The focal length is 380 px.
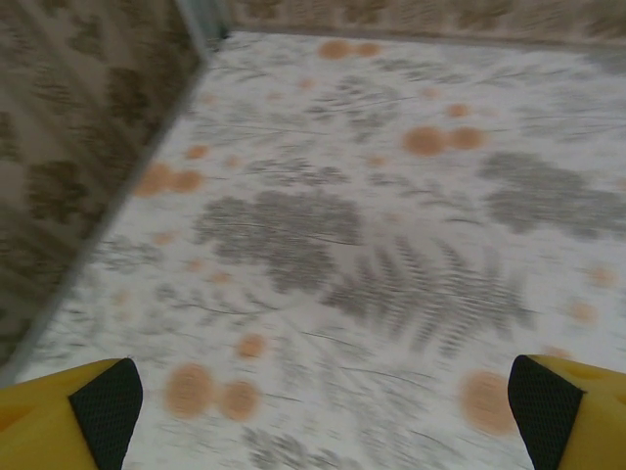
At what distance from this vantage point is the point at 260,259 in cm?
33.4

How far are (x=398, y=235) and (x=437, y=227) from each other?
0.113 ft

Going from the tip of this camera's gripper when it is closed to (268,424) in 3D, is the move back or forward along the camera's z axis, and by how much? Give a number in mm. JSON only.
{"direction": "forward", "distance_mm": 174}

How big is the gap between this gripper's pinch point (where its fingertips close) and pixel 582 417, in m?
0.053

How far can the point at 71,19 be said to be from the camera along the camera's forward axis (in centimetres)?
36.5

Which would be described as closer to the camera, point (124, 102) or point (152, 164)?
point (152, 164)

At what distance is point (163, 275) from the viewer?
338 millimetres

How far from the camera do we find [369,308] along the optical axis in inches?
11.80

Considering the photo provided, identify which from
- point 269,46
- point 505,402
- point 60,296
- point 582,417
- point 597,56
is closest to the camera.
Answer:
point 582,417

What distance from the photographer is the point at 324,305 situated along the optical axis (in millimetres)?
306

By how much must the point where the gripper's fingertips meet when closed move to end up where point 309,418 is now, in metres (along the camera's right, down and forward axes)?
(-0.006, 0.094, 0.173)

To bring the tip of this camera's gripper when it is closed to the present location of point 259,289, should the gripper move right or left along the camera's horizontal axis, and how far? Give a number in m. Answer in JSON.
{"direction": "left", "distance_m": 0.049}

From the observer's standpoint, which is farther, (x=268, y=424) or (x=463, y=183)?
(x=463, y=183)

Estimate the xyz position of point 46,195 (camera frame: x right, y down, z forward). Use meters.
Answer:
(-0.267, -0.040, 0.373)

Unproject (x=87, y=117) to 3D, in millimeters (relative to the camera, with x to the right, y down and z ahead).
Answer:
(-243, -126, 401)

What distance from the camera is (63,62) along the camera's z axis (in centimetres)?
36.4

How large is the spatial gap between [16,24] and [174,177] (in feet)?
0.576

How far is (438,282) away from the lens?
0.304 m

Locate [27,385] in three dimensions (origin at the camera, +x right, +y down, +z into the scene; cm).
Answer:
(-5.9, 3.0, 7.7)

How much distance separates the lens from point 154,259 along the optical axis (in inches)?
13.69

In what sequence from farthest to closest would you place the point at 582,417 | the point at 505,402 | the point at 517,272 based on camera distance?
the point at 517,272, the point at 505,402, the point at 582,417

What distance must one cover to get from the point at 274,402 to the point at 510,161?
0.294 m

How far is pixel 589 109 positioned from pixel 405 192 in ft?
0.679

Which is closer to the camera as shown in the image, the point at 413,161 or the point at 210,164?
the point at 413,161

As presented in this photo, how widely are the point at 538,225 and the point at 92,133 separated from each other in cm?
45.2

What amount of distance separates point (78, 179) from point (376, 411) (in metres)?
0.374

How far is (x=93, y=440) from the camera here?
7.7 cm
